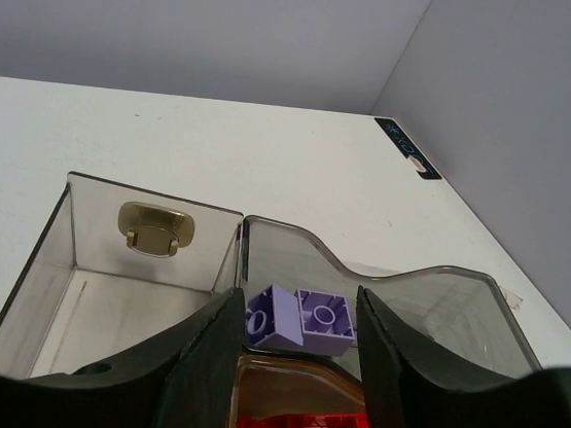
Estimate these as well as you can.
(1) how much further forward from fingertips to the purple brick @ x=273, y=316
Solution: The remaining forward travel before the fingers are even with the purple brick @ x=273, y=316 is 0.016 meters.
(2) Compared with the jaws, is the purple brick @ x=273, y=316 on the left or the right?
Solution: To center on the purple brick @ x=273, y=316, the arm must translate left.
